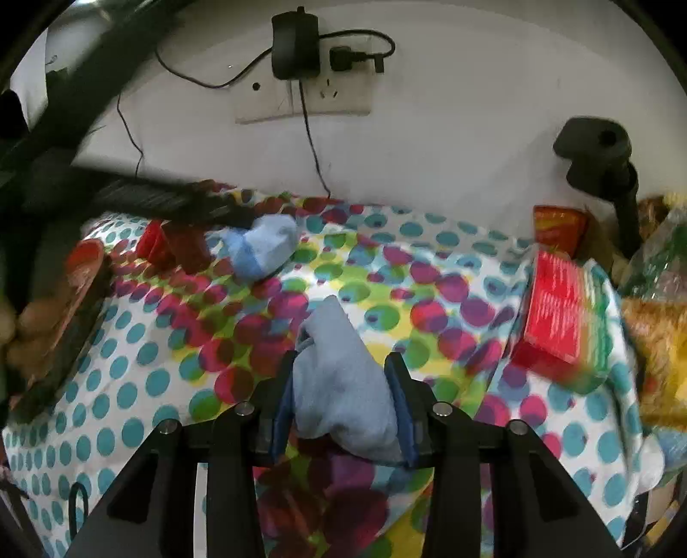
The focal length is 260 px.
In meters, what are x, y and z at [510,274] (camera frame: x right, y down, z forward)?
(0.152, -0.015, 0.204)

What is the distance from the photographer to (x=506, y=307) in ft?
0.542

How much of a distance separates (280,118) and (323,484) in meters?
0.333

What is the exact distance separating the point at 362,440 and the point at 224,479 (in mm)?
59

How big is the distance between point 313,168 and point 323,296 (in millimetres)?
170

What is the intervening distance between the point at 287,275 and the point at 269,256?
0.023 m

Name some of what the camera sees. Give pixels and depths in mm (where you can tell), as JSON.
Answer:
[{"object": "black clamp", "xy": [597, 155]}, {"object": "cloth", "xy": [150, 378], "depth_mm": 154}, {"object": "red box", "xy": [558, 313], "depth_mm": 134}]

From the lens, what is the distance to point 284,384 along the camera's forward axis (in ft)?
0.299

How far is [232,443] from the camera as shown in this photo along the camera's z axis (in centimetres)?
6.0

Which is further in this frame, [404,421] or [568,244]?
[568,244]

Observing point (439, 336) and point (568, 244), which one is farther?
point (568, 244)

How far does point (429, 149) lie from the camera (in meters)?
0.228

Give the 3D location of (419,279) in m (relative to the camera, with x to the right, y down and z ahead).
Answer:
(0.062, -0.010, 0.209)

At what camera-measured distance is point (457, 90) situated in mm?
175

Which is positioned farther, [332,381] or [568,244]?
[568,244]

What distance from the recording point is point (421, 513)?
0.297 feet

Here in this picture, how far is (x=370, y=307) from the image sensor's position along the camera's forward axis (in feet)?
0.622

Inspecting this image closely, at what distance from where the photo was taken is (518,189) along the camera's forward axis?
218 millimetres
